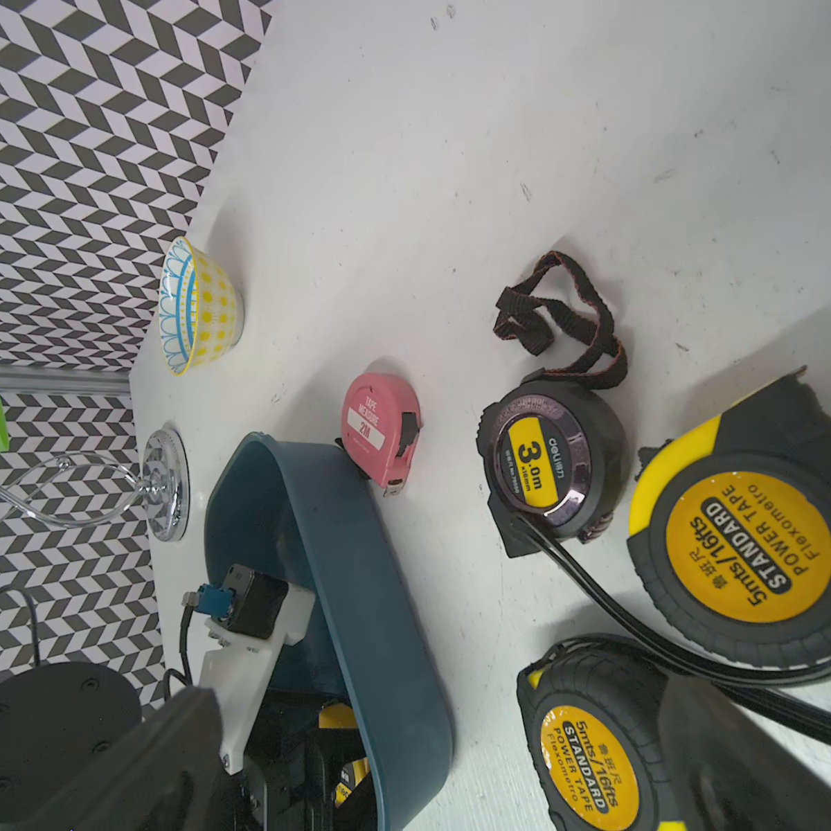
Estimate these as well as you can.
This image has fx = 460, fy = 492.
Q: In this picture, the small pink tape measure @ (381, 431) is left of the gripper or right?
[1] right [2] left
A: [2] left
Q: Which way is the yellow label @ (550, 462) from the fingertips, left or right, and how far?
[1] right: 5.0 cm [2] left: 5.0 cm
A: [1] right: 5.0 cm
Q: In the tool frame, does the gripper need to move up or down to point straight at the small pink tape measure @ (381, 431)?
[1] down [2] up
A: [1] down
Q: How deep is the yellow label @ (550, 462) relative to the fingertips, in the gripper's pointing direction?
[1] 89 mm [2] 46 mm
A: [1] 89 mm
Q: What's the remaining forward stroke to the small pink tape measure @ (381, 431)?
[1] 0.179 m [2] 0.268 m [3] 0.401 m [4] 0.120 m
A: [1] 0.179 m
